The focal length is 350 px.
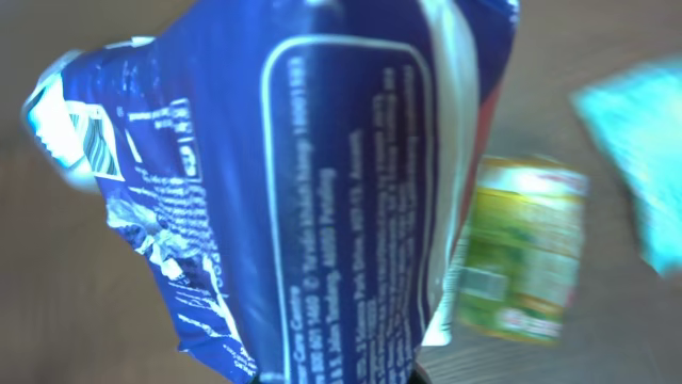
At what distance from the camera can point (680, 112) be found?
0.226m

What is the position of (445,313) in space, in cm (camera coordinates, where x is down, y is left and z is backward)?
(9.8, -8.7, -27.6)

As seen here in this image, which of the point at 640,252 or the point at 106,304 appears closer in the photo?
the point at 640,252

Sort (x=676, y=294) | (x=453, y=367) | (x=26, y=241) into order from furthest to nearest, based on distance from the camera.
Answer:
(x=26, y=241), (x=453, y=367), (x=676, y=294)

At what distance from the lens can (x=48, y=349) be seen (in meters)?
0.505

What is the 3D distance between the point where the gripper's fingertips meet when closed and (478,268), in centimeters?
18.8

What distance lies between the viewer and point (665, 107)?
232 mm

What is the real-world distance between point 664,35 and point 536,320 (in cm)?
22.3

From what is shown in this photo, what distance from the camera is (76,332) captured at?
48.2 cm

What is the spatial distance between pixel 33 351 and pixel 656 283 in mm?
761

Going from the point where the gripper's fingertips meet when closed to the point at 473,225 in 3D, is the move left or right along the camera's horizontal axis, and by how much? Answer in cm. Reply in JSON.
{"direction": "right", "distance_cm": 10.0}

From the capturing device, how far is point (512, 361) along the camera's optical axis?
0.277m

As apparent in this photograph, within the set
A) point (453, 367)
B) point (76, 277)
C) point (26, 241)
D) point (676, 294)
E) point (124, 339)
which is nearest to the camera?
point (676, 294)

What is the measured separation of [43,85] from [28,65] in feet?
0.312

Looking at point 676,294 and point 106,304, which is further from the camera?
point 106,304

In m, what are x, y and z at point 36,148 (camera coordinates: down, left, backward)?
(-0.064, 0.464, -0.527)

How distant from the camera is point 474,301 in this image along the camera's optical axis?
0.820ft

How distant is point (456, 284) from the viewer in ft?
0.879

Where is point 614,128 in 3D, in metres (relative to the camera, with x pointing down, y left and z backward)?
(-0.046, -0.205, -0.253)

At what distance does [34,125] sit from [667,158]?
0.579 metres

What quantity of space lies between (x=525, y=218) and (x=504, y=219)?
0.044 feet

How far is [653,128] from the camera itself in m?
0.235

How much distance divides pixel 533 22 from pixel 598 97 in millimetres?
78

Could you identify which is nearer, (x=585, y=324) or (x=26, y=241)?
(x=585, y=324)

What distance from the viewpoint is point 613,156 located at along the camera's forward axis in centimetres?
25.5

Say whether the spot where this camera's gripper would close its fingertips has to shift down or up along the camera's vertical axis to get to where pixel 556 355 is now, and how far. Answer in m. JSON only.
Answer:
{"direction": "down", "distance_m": 0.093}

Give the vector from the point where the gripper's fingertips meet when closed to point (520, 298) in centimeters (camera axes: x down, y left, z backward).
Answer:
(3.7, -12.2, -13.5)
